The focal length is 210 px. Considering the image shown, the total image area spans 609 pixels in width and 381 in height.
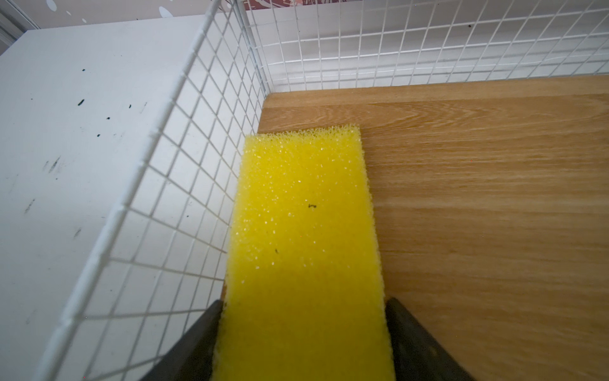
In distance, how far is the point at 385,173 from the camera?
12.9 cm

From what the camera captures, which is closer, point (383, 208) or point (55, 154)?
point (383, 208)

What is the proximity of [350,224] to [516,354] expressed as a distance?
82 mm

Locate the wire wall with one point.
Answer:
(184, 184)

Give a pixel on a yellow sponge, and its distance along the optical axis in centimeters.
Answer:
(303,231), 9.3 centimeters

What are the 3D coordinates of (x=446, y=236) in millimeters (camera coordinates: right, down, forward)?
(73, 24, 110)

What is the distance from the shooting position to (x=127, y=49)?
26.4cm

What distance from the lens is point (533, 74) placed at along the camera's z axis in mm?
152

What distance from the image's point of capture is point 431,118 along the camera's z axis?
0.466 ft

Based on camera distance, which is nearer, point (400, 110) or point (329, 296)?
point (329, 296)

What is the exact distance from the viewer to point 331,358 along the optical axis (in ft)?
0.240

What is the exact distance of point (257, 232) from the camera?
0.309 feet

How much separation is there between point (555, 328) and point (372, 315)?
81 mm

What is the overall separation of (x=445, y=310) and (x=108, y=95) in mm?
334

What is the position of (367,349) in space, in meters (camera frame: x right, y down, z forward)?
(0.022, 0.053, 0.075)

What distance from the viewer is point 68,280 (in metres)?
0.144

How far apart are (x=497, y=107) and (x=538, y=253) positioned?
88mm

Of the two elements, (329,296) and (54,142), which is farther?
(54,142)

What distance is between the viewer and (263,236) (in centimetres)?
9.3
